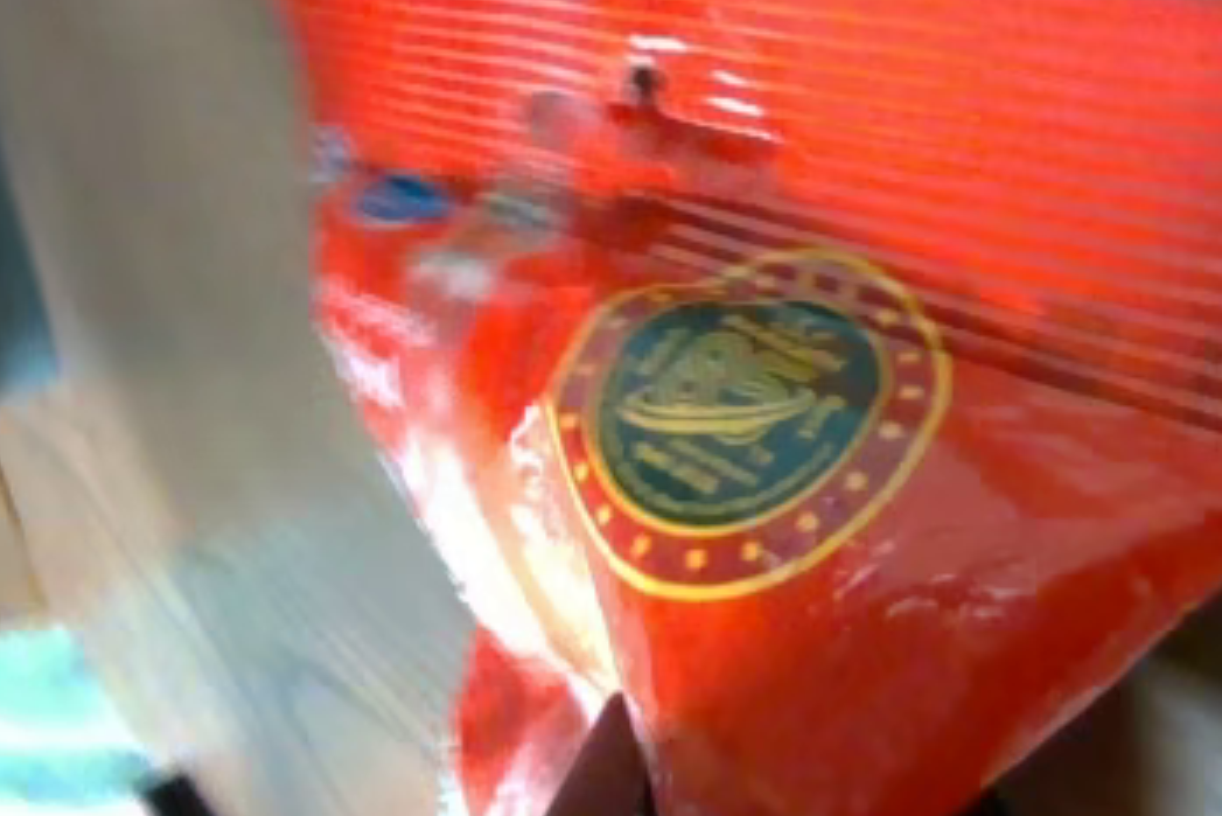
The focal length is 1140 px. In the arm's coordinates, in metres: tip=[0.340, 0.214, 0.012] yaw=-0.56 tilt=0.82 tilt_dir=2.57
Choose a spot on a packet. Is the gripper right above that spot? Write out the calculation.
Packet: pixel (863, 243)
Going straight down, the gripper lands at: (939, 645)
Offset right in the image ≈ -0.008 m
Offset up in the image ≈ 0.040 m
Image right, in the arm's axes = (cos(yaw), sin(yaw)) = (cos(-0.56), sin(-0.56)) = (0.847, -0.531)
Image up, in the arm's axes = (-sin(yaw), cos(yaw)) = (0.531, 0.847)
Move = offset right × image right + offset up × image up = -0.008 × (0.847, -0.531) + 0.040 × (0.531, 0.847) = (0.014, 0.038) m
New position = tip + move = (0.340, 0.214) + (0.014, 0.038) = (0.354, 0.252) m
Distance to move = √(0.014² + 0.038²) = 0.040 m
Lined up (within 0.02 m)? 0.040 ≥ 0.02, so no
